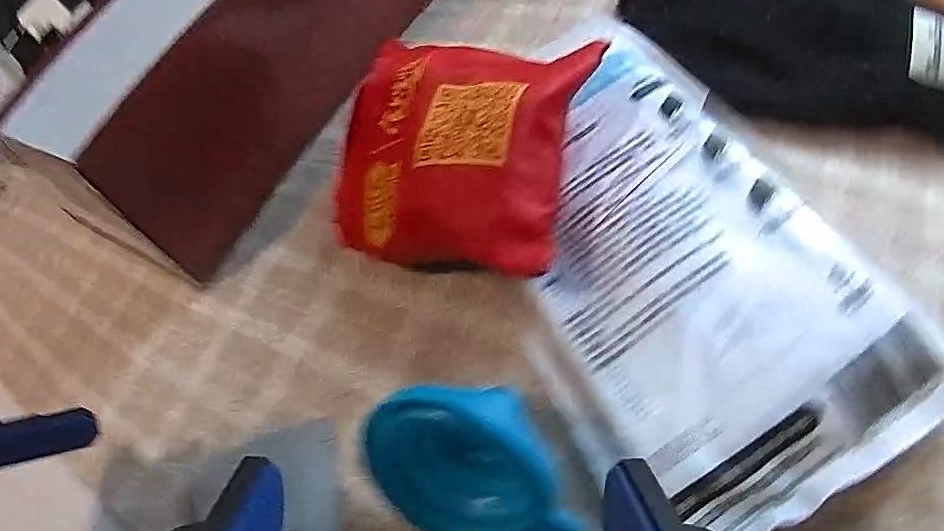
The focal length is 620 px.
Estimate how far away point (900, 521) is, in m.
0.147
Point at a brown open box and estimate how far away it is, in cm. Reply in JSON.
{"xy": [259, 44], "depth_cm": 27.8}
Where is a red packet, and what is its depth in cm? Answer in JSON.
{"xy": [452, 161], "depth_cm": 21.1}
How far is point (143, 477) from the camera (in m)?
0.256
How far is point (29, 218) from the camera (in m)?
0.431
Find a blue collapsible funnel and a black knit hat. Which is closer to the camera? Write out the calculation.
Blue collapsible funnel: at (461, 475), depth ~ 18.2 cm
Black knit hat: at (799, 44), depth ~ 22.8 cm
Comparison: 18.2 < 22.8
Answer: blue collapsible funnel
